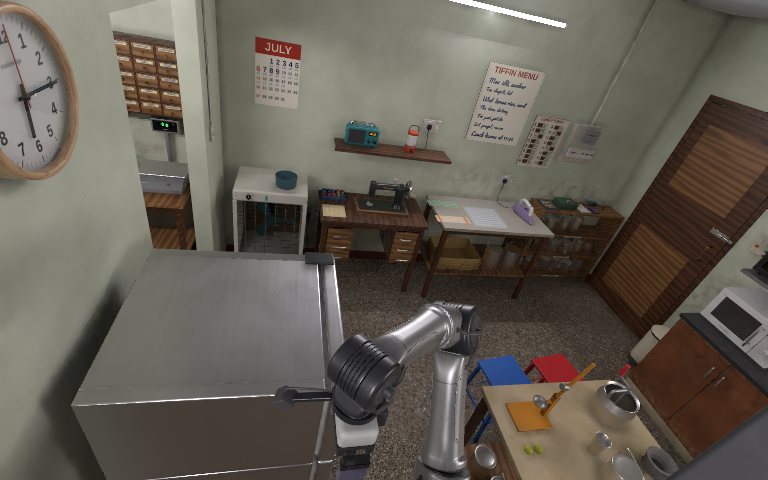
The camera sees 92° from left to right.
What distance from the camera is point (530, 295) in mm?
3823

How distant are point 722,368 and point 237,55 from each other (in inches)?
149.61

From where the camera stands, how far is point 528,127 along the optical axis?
10.626 ft

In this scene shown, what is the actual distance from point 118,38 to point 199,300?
6.781 ft

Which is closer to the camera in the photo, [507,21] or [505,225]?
[507,21]

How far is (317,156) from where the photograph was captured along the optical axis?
10.001ft

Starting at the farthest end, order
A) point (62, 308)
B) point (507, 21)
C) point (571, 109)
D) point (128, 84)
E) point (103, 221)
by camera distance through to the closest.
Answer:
point (571, 109) > point (507, 21) > point (128, 84) > point (103, 221) > point (62, 308)

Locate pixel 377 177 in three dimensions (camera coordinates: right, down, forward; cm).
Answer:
(-5.7, -54.7, 326.1)

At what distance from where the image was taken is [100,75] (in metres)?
0.992

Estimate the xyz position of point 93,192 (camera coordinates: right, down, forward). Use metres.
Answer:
(-0.772, -0.126, 0.990)

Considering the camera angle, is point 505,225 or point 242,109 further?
point 505,225

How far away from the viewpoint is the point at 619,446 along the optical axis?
1.742 m

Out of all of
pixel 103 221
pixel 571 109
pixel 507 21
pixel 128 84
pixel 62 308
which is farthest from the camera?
pixel 571 109

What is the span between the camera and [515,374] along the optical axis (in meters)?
2.353

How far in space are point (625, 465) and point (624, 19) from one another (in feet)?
9.977

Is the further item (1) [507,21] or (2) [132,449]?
(1) [507,21]

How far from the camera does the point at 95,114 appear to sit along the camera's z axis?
3.209ft

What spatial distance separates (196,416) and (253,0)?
2467 millimetres

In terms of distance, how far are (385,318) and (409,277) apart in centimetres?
44.9

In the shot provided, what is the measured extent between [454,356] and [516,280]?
3503 millimetres

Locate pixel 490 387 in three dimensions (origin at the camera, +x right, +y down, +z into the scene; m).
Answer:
(0.534, 0.740, 1.870)

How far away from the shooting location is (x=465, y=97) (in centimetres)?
298.1

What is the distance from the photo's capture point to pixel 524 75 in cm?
294.9
